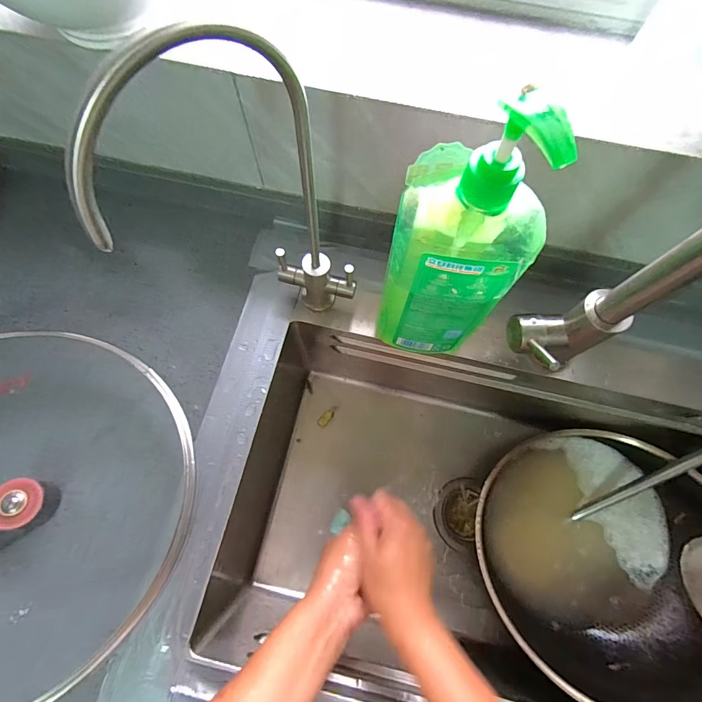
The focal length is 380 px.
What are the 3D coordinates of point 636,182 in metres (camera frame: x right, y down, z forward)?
(0.265, -0.156, 0.348)

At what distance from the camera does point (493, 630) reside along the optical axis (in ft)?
1.760

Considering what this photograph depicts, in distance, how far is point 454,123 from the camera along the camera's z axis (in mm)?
338

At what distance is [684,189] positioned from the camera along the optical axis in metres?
0.344

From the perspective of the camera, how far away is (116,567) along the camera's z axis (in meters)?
0.369

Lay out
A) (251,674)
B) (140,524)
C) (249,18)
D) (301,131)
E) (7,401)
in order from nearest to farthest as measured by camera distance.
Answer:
(301,131) → (251,674) → (249,18) → (140,524) → (7,401)

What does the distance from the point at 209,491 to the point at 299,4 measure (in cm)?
49.3

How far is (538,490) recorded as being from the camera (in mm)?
573

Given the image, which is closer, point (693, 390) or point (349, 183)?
point (349, 183)

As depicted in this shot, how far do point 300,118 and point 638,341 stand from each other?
2.092 feet

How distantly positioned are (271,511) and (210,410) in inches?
9.54

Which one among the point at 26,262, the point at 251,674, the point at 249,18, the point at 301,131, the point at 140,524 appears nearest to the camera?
the point at 301,131

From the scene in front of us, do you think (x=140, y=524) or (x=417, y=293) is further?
(x=140, y=524)

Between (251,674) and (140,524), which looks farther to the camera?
(140,524)

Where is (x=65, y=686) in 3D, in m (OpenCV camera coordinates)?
(-0.218, 0.257, 0.288)

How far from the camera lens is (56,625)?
0.348m

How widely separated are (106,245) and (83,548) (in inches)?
13.21

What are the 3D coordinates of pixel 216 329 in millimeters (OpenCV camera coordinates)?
(-163, -27, 457)

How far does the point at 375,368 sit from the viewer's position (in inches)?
34.97

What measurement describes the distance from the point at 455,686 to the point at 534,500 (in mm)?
339

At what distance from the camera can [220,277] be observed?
48.4cm

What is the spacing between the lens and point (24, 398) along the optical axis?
0.423 meters

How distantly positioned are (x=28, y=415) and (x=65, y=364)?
70 mm
